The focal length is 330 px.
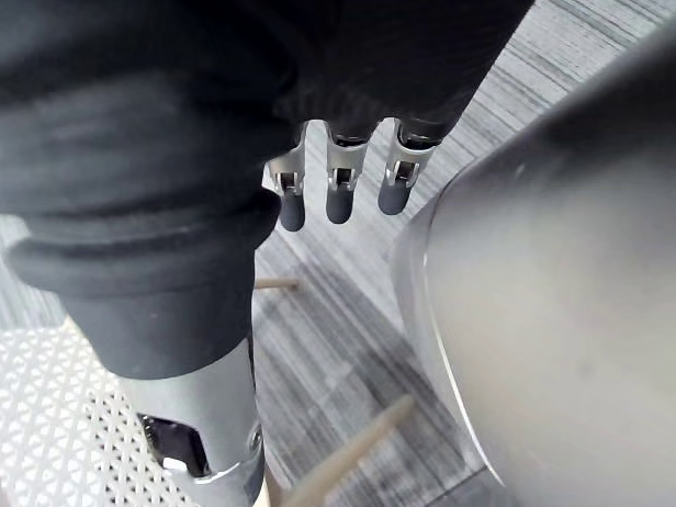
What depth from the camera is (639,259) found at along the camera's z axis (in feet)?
0.201

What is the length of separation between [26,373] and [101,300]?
337 mm

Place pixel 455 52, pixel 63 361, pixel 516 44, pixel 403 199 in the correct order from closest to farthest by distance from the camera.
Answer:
pixel 455 52 < pixel 403 199 < pixel 63 361 < pixel 516 44

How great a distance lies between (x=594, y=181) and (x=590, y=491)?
65 mm

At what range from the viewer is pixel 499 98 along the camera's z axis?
556mm

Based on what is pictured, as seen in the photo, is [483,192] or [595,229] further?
[483,192]

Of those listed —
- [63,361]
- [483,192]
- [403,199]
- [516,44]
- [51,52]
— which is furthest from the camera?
[516,44]

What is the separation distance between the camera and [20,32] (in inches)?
1.25

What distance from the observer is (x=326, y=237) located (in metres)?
0.695

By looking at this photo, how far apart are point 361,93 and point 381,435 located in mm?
506

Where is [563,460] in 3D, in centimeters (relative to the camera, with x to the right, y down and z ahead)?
(5.0, 4.6, 7.3)

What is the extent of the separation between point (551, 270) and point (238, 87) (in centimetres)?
6.9

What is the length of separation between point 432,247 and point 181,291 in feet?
0.234

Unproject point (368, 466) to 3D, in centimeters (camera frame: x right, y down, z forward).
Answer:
(5.8, 41.8, 64.1)

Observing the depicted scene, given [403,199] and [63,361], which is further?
[63,361]

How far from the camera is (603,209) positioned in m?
0.066

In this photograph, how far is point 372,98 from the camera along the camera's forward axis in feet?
0.243

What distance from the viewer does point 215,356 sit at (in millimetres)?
59

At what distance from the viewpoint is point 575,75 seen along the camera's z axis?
0.512m

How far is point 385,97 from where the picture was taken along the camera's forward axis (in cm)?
7.5

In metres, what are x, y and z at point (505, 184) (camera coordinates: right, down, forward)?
(0.041, -0.017, 0.083)
